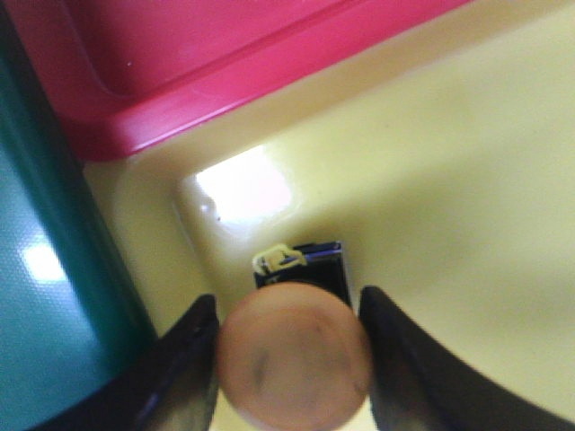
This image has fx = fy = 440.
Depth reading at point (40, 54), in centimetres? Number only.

16

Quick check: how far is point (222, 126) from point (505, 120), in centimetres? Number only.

11

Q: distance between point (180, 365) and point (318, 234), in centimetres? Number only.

11

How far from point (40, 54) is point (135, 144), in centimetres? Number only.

5

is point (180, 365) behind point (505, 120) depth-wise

Nope.

